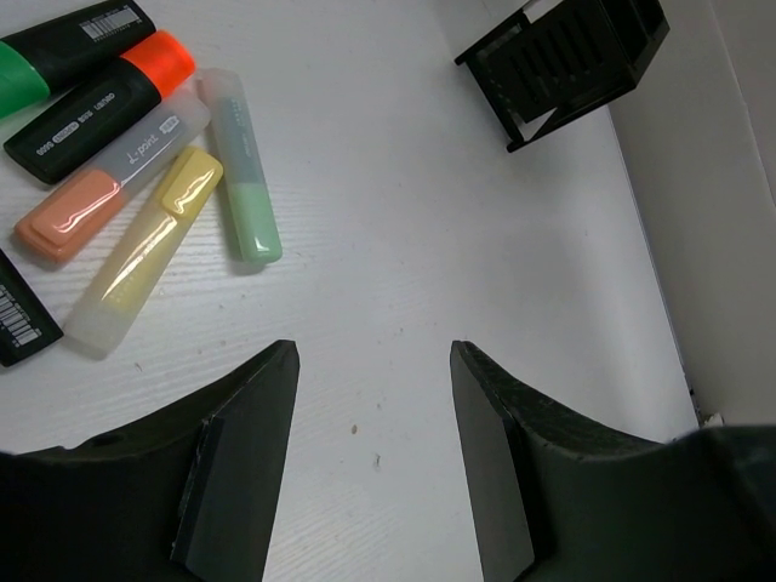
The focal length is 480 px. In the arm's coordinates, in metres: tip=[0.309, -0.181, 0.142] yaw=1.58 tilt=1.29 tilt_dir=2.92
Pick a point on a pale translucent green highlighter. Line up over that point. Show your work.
Pale translucent green highlighter: pixel (251, 212)
Going straight down, the gripper lands at: (219, 392)
Error right in the picture: about 0.001 m
Error up in the picture: about 0.098 m
Picture right, in the arm's axes = (cos(yaw), sin(yaw)) = (cos(1.58), sin(1.58)) = (-0.009, 1.000)
Picture up, in the arm's axes = (-sin(yaw), cos(yaw)) = (-1.000, -0.009)
Move = error right * picture right + error up * picture up = 0.001 * (-0.009, 1.000) + 0.098 * (-1.000, -0.009) = (-0.098, 0.000) m
Target = tip + move = (0.309, -0.181) + (-0.098, 0.000) = (0.211, -0.181) m
Length of the move = sqrt((-0.098)^2 + 0.000^2) = 0.098 m
Lined up before the move (within 0.02 m)? 0.098 >= 0.02, so no
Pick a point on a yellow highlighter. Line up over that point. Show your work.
Yellow highlighter: pixel (103, 314)
Going straight down, the gripper lands at: (219, 392)
Error right in the picture: about -0.060 m
Error up in the picture: about 0.030 m
Picture right, in the arm's axes = (cos(yaw), sin(yaw)) = (cos(1.58), sin(1.58)) = (-0.009, 1.000)
Picture up, in the arm's axes = (-sin(yaw), cos(yaw)) = (-1.000, -0.009)
Move = error right * picture right + error up * picture up = -0.060 * (-0.009, 1.000) + 0.030 * (-1.000, -0.009) = (-0.029, -0.060) m
Target = tip + move = (0.309, -0.181) + (-0.029, -0.060) = (0.280, -0.241) m
Length of the move = sqrt((-0.029)^2 + (-0.060)^2) = 0.067 m
Lined up before the move (within 0.02 m)? 0.067 >= 0.02, so no
